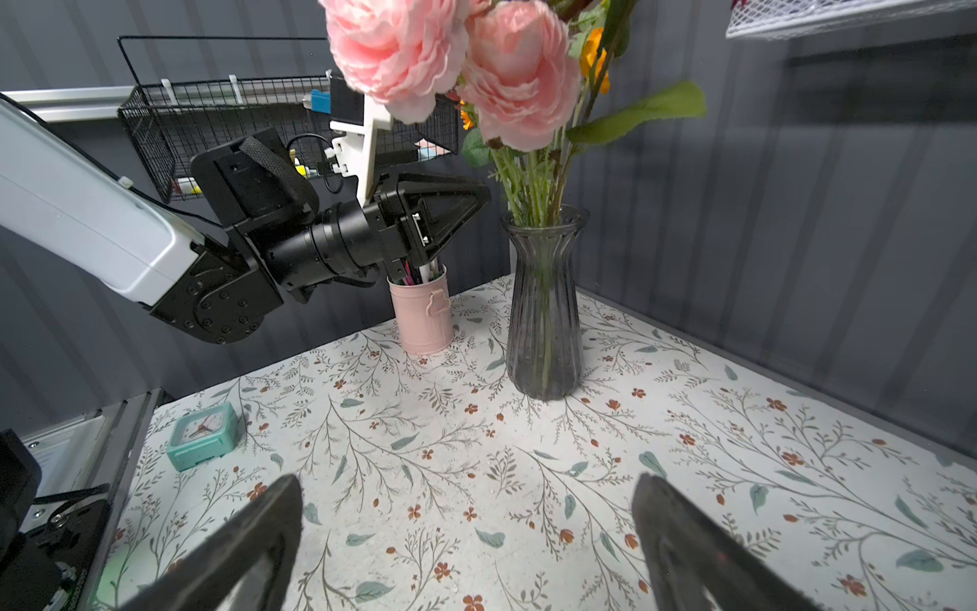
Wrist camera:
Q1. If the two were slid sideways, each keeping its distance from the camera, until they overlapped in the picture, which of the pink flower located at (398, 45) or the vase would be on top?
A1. the pink flower

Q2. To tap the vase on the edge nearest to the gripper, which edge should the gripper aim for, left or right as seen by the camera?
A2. left

